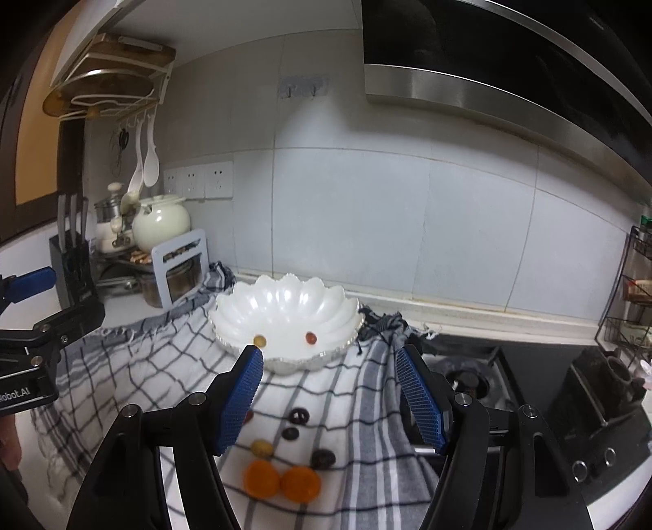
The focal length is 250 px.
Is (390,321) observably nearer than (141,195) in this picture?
Yes

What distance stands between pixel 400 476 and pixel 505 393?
20.5 cm

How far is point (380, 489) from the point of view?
20.1cm

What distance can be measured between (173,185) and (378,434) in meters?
0.734

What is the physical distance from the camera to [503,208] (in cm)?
42.5

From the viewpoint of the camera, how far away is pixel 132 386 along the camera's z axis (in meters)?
0.291

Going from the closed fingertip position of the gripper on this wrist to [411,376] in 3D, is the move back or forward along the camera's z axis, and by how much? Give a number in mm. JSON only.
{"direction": "back", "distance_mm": 37}

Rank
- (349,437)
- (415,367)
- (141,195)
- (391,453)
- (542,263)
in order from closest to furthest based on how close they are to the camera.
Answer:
(415,367), (391,453), (349,437), (542,263), (141,195)

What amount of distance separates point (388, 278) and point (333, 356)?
9.97 inches

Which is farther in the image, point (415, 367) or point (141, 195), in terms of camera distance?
point (141, 195)

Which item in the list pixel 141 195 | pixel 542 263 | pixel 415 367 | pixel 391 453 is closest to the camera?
pixel 415 367

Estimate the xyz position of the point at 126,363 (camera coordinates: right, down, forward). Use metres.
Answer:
(-0.373, 0.153, 0.330)

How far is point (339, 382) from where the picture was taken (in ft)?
1.225

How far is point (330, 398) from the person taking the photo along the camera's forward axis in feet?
1.095

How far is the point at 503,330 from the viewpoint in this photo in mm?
510

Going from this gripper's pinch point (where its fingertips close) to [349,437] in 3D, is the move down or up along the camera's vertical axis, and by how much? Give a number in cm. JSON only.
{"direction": "down", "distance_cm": 16.1}

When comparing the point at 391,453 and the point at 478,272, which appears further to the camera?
the point at 478,272

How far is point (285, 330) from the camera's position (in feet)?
1.591

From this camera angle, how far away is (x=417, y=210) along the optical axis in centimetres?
47.5

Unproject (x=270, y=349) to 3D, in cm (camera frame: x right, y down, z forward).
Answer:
(-10.6, 12.2, 42.6)

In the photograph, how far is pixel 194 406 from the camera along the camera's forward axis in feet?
0.215

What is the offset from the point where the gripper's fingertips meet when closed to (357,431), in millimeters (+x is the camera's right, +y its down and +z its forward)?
(34, 156, 147)

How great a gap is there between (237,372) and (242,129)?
57.0 cm

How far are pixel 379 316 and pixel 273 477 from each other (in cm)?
39.0

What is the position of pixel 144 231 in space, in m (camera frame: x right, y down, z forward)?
(-0.422, -0.110, 0.448)

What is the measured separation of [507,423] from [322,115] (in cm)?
54.7

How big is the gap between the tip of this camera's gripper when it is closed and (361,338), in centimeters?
35.9
